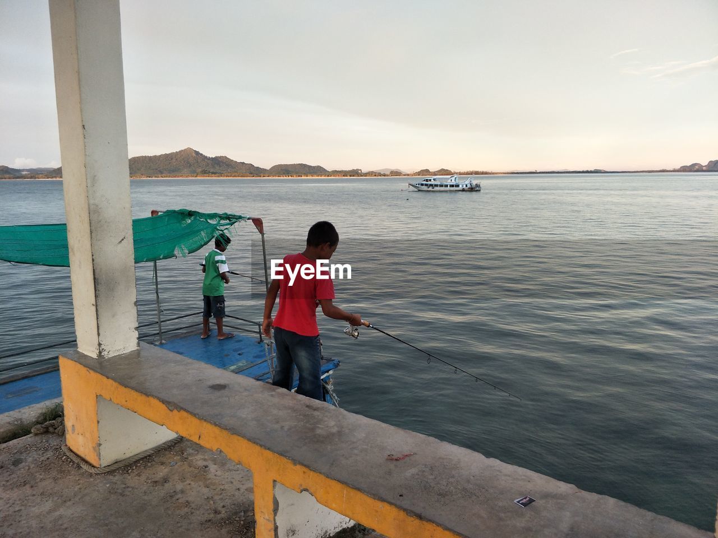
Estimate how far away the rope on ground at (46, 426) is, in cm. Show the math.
Edges: (31, 429), (64, 429)
Real size ~ 32.7 cm
Apparent size = 64 - 31 = 33 px
Focal length ~ 500 px
Depth = focal length * real size / apparent size = 500 * 32.7 / 33 = 495.5 cm
